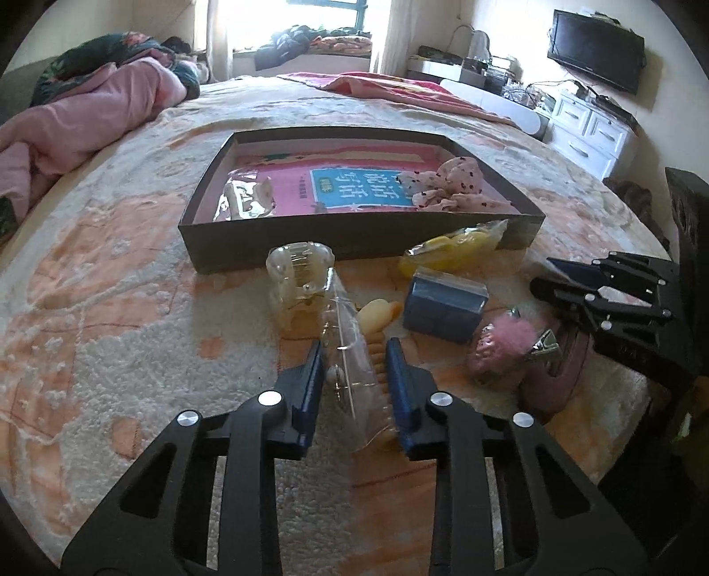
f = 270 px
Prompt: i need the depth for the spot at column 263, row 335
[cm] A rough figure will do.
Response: It's about 14 cm away.

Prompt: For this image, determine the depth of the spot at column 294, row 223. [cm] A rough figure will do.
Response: That's 16 cm.

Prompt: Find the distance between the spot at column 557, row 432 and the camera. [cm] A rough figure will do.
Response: 11 cm, roughly.

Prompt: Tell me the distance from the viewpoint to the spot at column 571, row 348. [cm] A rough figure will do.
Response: Approximately 12 cm.

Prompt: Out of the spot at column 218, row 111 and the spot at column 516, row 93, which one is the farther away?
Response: It would be the spot at column 516, row 93.

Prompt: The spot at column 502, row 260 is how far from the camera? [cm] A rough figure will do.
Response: The depth is 21 cm.

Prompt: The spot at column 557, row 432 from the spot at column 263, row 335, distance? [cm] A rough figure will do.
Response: Best guess: 18 cm.

